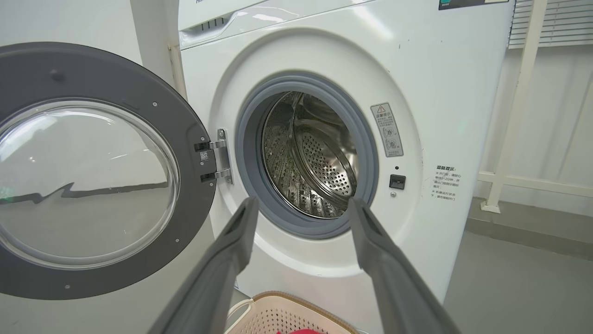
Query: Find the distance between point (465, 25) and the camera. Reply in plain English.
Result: It's about 24.1 cm away.
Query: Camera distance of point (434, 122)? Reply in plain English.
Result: Maybe 28.4 cm.
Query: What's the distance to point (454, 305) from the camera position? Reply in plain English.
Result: Approximately 62.3 cm.
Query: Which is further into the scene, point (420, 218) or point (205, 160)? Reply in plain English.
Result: Point (205, 160), I'd say.
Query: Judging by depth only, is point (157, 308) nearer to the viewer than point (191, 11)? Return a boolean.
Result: False
